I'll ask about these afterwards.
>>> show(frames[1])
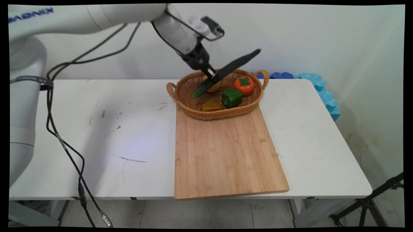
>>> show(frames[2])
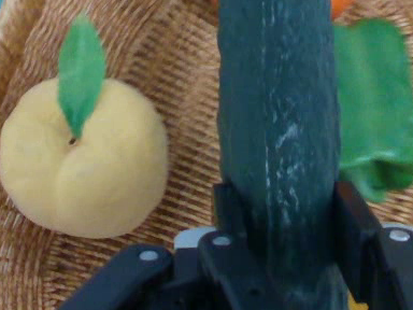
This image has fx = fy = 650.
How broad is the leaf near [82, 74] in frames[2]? about 20 mm
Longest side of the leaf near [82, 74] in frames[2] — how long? about 54 mm
